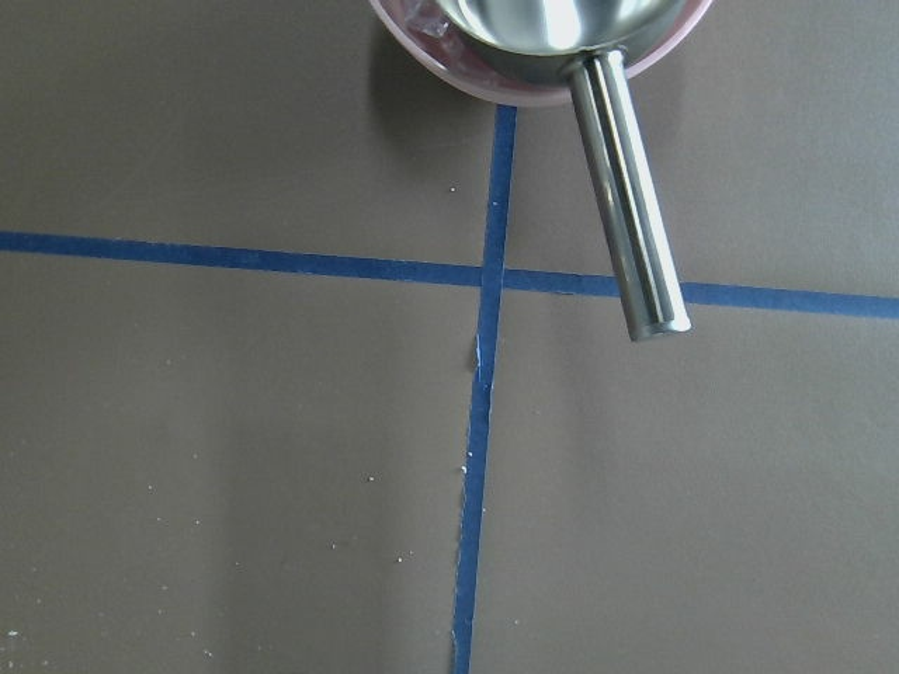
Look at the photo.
Input: Panning which way, left or right, would be sensible if you want the ladle handle centred in the shot?
A: left
B: right
Output: B
Input: If you covered the right half of this photo with your hand, would most of the ladle handle still be visible?
A: yes
B: no
Output: B
